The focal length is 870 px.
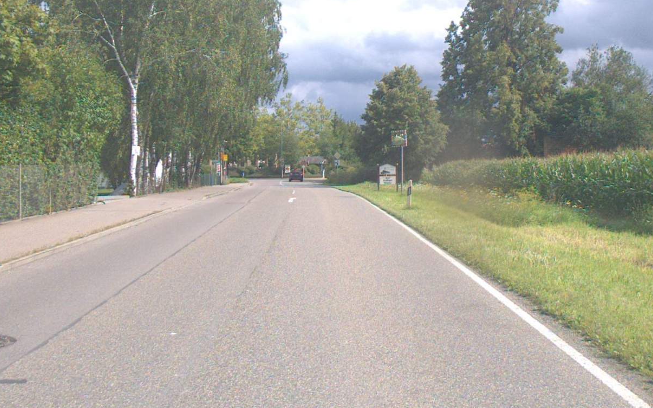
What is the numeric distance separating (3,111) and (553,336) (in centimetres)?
1552

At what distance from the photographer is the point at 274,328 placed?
8.21 meters

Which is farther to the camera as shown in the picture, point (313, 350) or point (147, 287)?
point (147, 287)

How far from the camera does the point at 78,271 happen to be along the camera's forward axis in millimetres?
12130

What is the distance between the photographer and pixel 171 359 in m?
6.95

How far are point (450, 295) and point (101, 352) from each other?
4534 mm

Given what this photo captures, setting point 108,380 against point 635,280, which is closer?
point 108,380

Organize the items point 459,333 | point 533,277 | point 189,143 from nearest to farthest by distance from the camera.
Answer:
1. point 459,333
2. point 533,277
3. point 189,143

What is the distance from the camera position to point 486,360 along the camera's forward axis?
6.77 metres

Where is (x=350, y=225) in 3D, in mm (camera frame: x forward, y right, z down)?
(21370, 579, 500)

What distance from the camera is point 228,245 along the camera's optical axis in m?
16.1

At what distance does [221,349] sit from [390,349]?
1387 mm

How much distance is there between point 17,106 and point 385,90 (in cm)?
5849

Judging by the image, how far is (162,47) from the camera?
36.5 meters

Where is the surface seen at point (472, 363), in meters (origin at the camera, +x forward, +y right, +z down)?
(6.68, 1.12, 1.16)

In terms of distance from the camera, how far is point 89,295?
10.2m

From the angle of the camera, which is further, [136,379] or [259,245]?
[259,245]

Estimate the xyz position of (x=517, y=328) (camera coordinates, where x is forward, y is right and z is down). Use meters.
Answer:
(8.09, 1.77, 1.10)

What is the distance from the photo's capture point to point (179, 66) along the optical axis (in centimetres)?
3816

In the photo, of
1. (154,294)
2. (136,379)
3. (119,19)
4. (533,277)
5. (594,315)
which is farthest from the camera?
(119,19)

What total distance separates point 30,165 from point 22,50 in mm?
3499

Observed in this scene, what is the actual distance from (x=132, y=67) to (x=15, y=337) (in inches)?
1268

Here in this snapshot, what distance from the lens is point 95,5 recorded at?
36115 mm
